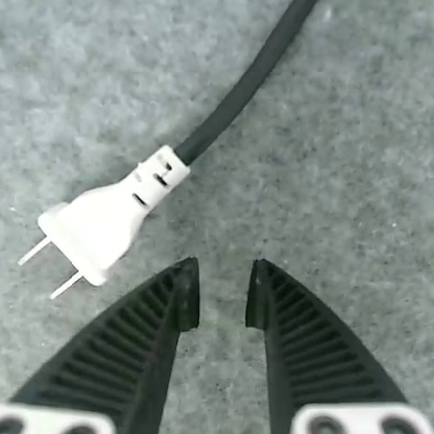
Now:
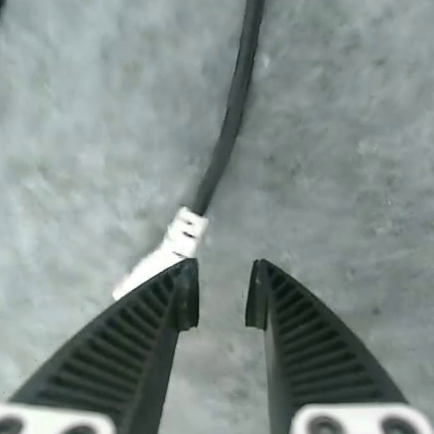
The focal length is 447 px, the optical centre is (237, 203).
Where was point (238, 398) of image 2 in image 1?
hidden
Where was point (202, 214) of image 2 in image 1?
[187, 162]
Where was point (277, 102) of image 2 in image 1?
[319, 67]
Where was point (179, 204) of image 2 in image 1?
[161, 141]
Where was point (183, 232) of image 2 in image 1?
[156, 176]
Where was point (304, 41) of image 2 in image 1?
[375, 10]
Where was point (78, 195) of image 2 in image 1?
[36, 83]
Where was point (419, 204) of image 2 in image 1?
[424, 237]
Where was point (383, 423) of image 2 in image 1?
on the gripper
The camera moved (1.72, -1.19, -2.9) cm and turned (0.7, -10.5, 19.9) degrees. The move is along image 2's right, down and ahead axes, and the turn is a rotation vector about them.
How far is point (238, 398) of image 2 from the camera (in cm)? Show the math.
Match in image 1: hidden, so can't triangulate
Depth by eye ~ 16.4 cm
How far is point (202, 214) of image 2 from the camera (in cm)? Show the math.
Match in image 1: (187, 162)
Lens distortion: small
Corrected for the turn = (187, 162) rotated by (-0.7, 10.5, -19.9) degrees = (258, 173)
Parallax in x = 258 - 202 = 56 px
Pixels from centre = 258 - 237 = 21 px
Depth = (focal length * move right - pixels from centre * move ahead) / parallax = (447 * 1.72 - 21 * (-2.9)) / 56 = (768.84 - (-60.9)) / 56 = 829.74 / 56 = 14.8 cm
